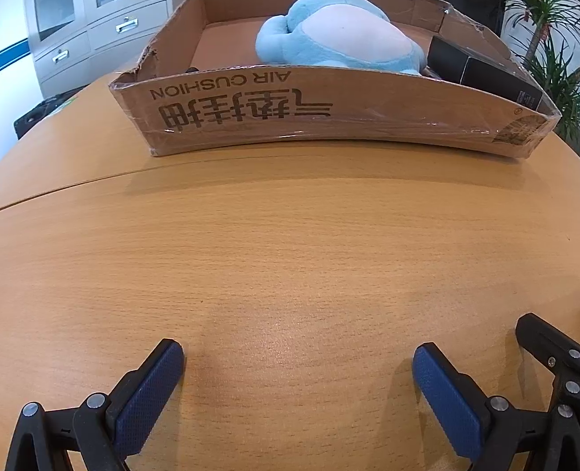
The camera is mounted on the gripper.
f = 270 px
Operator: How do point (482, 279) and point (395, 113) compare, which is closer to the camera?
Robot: point (482, 279)
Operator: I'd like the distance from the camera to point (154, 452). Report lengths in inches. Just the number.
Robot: 3.0
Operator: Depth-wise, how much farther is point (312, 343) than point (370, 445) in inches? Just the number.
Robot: 1.2
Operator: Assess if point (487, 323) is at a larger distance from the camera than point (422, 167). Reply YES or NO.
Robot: NO
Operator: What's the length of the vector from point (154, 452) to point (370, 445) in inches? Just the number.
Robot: 3.6
